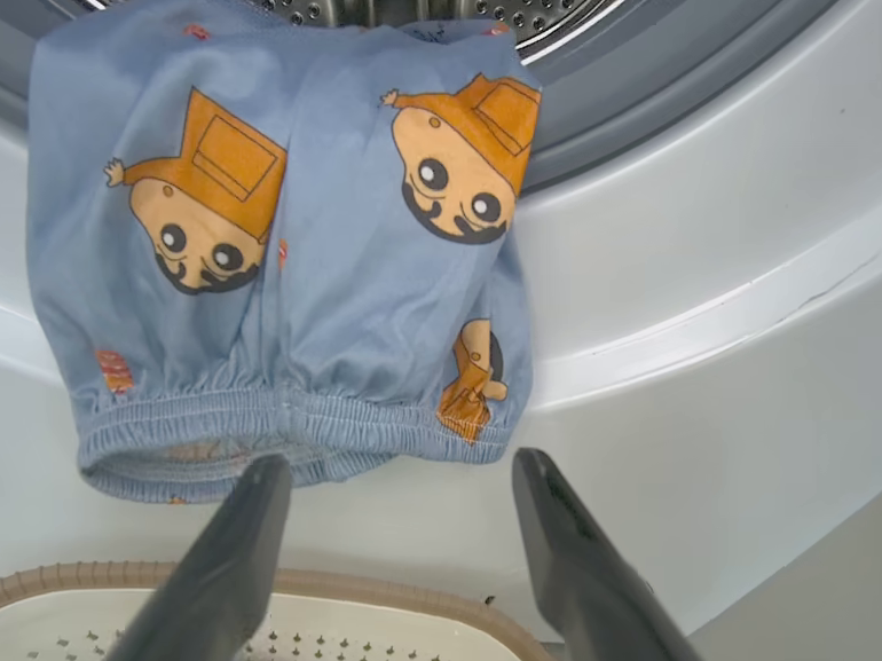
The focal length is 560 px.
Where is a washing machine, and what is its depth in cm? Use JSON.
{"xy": [716, 258], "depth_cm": 18.7}
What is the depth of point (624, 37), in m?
0.156
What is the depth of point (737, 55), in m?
0.143
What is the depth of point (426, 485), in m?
0.251
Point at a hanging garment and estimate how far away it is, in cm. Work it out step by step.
Pixel: (325, 304)
Edge pixels: (26, 241), (517, 256)
Apparent span = √((517 - 26)² + (256 - 241)²) = 491 px
Physical span ≈ 14.7 cm
Depth = focal length · physical span / apparent span = 560 · 14.7 / 491 = 16.8 cm
